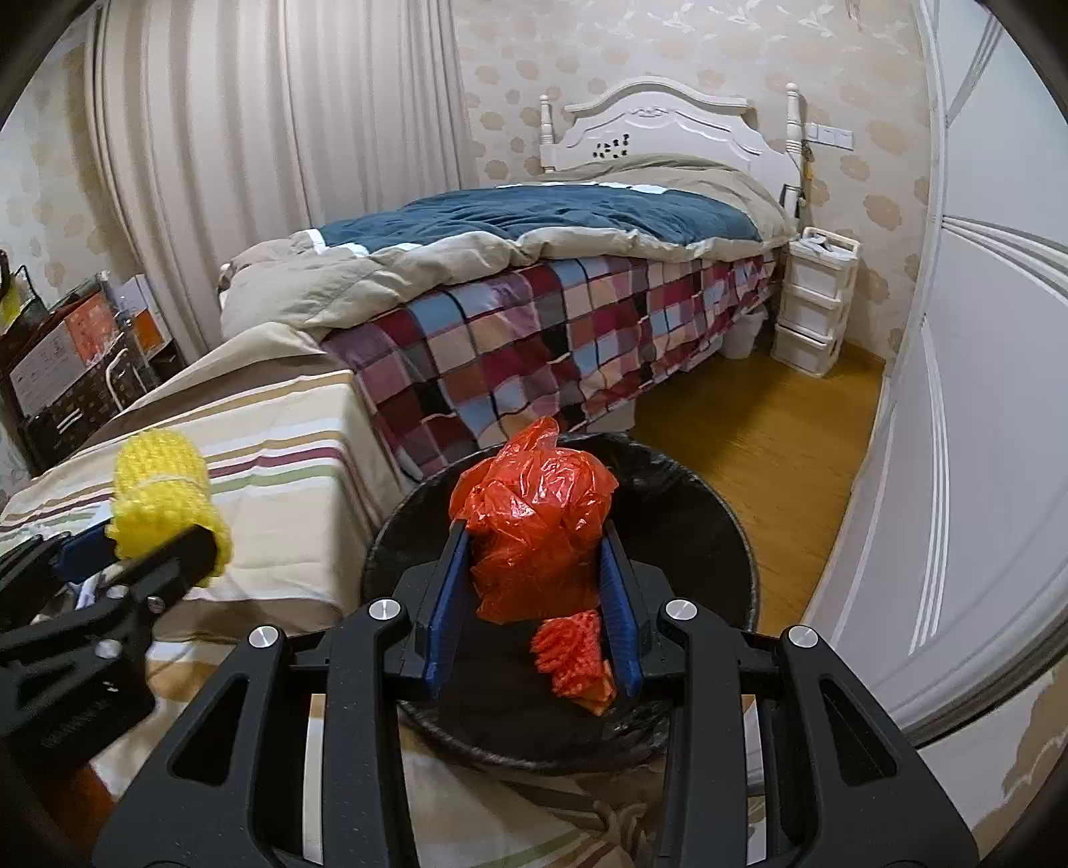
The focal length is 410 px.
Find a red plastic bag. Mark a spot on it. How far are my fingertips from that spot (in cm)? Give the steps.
Where the fingertips would meet: pixel (539, 544), depth ≈ 12.9 cm
Red plastic bag: pixel (535, 505), depth ≈ 10.7 cm
Ahead = object depth − fingertip depth = 10.7 − 12.9 = -2.2 cm
Right of the fingertips ≈ -0.1 cm
Down from the fingertips ≈ -1.7 cm
Straight-line distance = √(ahead² + right² + down²) = √((-2.2)² + (-0.1)² + (-1.7)²) = 2.8 cm
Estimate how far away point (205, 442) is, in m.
0.281
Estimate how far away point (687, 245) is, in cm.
85.3
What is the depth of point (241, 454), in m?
0.262
